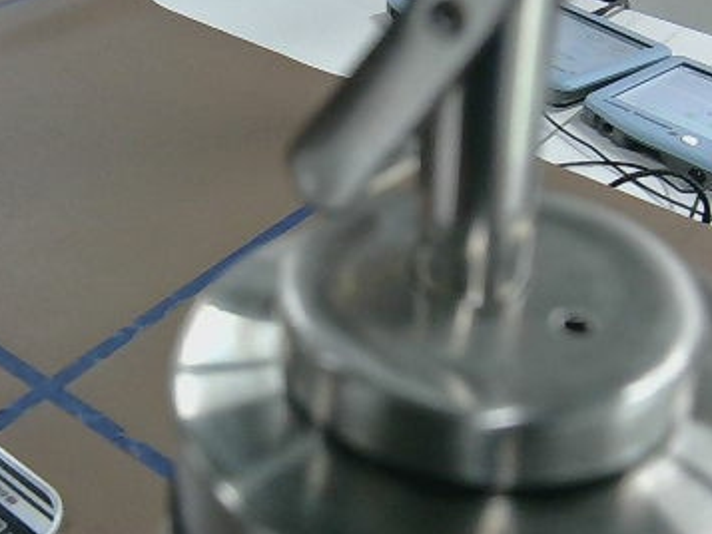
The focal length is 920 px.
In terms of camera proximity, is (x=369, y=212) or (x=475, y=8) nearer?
(x=475, y=8)

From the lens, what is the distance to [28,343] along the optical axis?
1.545ft

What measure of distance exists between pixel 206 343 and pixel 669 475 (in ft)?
0.284

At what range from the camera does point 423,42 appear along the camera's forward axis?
131mm

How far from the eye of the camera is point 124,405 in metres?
0.445

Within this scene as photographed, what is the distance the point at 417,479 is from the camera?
0.149 meters

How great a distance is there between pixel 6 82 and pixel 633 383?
0.652 metres

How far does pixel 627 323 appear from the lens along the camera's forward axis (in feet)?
0.506

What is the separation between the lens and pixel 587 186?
0.673m

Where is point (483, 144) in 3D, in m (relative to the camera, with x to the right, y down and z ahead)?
(0.019, -0.019, 0.141)

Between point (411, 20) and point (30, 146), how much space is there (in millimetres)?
547

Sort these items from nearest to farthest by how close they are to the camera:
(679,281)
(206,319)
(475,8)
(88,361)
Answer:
(475,8) → (679,281) → (206,319) → (88,361)

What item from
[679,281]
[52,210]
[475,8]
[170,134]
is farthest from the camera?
[170,134]

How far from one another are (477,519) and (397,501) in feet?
0.043

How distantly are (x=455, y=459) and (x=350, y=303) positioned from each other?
0.032 meters

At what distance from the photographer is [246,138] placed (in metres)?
0.673

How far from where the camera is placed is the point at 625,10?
1.289 m

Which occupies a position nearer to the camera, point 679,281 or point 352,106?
point 352,106

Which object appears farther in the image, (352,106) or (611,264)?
(611,264)

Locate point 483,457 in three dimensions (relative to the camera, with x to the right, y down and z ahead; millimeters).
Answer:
(20, 30, 144)

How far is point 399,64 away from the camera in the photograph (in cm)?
13.3

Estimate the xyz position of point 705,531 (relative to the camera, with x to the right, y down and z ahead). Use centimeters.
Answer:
(5.6, 4.2, 14.9)
